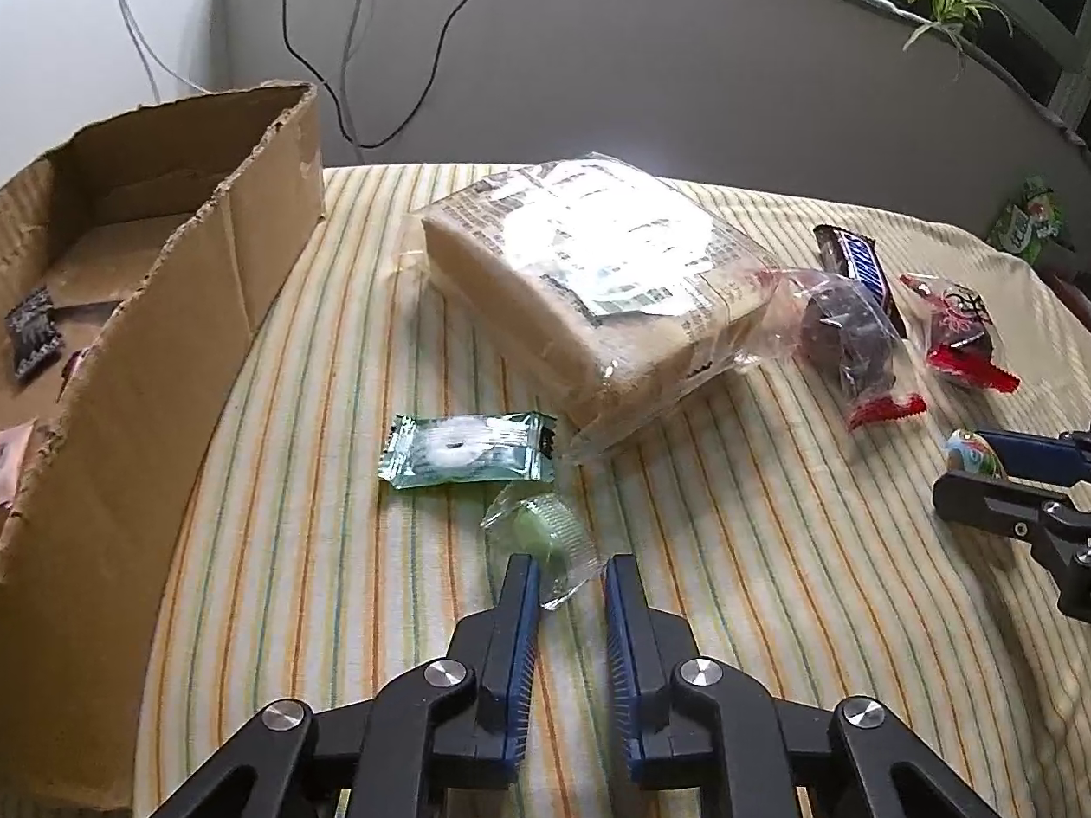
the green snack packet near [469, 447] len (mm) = 47
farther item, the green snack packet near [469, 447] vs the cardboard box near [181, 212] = cardboard box
